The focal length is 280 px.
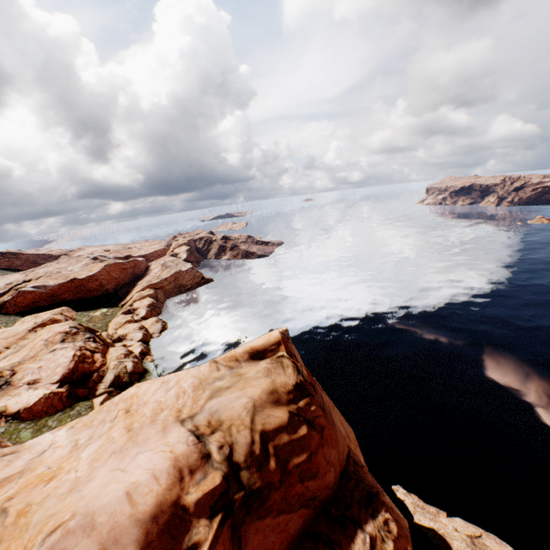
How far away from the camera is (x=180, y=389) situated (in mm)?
13133

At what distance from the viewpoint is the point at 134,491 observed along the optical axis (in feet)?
28.0

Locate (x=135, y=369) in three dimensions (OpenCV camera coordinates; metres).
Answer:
(-23.04, 15.53, 45.38)

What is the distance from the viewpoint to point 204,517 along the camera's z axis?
8.52 meters

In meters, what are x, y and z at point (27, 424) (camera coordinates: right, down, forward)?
(-30.60, 18.51, 33.94)

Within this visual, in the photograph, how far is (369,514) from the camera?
11.2 meters

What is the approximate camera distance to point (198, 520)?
8.42 meters

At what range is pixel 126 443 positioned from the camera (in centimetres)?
1070

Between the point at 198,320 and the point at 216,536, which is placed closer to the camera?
the point at 216,536

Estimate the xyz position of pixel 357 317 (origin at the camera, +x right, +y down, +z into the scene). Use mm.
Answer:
(16908, 8764, 56656)

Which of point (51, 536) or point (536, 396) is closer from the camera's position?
point (51, 536)

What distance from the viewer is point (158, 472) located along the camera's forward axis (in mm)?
9156

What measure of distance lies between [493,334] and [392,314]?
53.2ft

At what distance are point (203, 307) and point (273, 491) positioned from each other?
64630mm

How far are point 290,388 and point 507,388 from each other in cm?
3671

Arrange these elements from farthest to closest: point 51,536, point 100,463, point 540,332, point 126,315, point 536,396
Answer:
point 126,315 → point 540,332 → point 536,396 → point 100,463 → point 51,536

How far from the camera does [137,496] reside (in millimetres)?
8461

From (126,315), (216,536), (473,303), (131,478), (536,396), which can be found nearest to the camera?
(216,536)

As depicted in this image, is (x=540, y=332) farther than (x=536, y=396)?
Yes

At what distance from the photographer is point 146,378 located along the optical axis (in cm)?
4566

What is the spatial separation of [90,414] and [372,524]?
13386 millimetres

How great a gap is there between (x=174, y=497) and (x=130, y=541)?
1427mm

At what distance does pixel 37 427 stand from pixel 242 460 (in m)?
38.3
